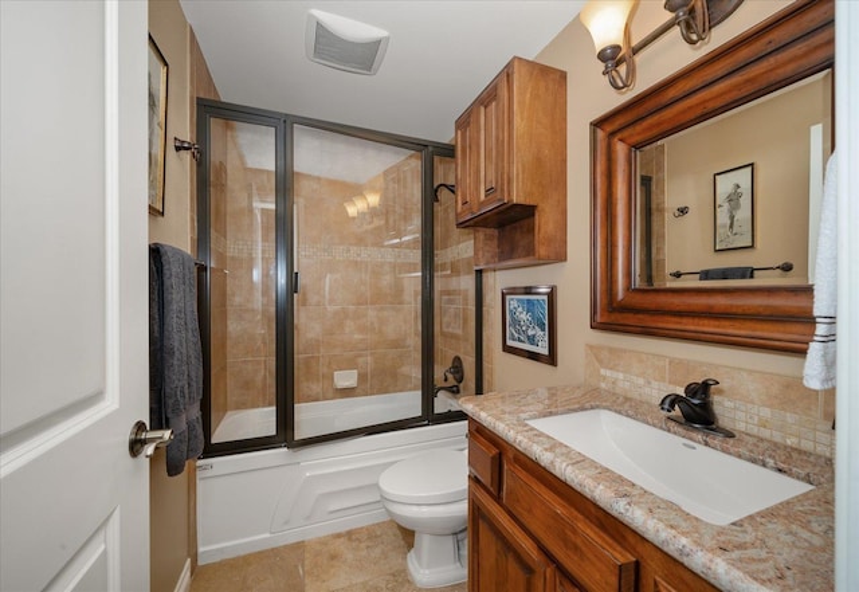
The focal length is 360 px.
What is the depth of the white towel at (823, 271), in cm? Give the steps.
Opposite edges: (830, 155), (825, 390)
Actual size ≈ 27.8 cm
Apparent size = √((830 - 825)² + (390 - 155)²) = 235 px
Distance from the camera = focal length × actual size / apparent size = 360 × 27.8 / 235 = 42.6 cm
